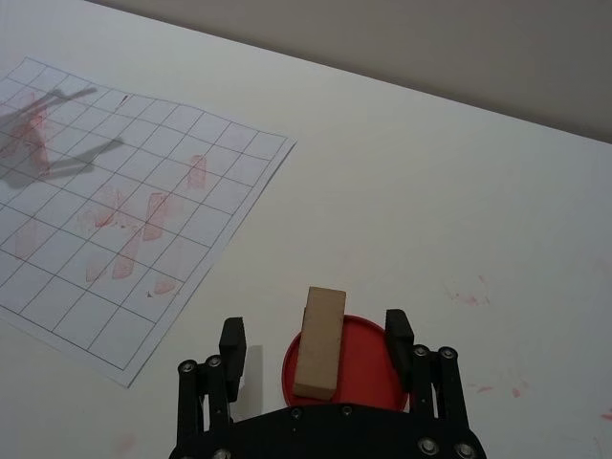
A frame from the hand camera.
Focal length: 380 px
Point (166, 399) and point (350, 273) differ in depth, and the closer of them is point (166, 399).
Relative to the camera, point (499, 125) sits at a depth of 303 mm.
A string stretched from point (482, 29) to point (350, 273) would measure 211 mm.
Measured from the camera, point (482, 29) is 282 mm away.
Of point (601, 179) and point (338, 75), the one with the larger depth is point (338, 75).
The direct distance between point (499, 125) and point (601, 179) works out to 81 mm.
